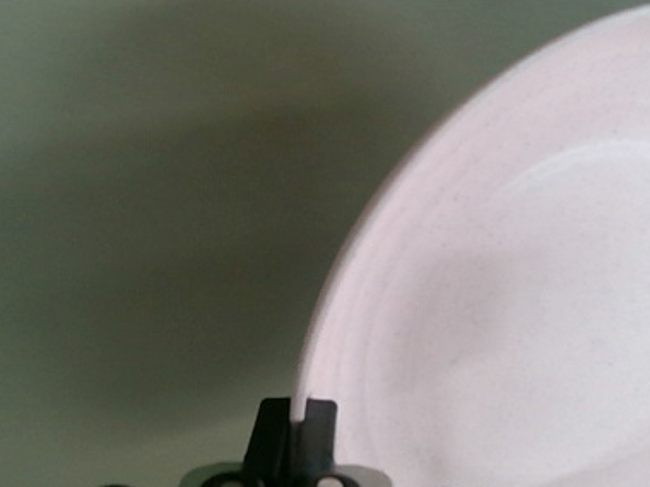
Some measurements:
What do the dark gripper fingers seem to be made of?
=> Probably black plastic
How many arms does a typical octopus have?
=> Eight
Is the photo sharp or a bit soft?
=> The photo is a bit soft and grainy, with little fine detail.
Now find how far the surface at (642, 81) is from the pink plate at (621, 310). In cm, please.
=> Somewhere around 6.9 cm.
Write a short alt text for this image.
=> Gripper at the rim of a round, pale dish
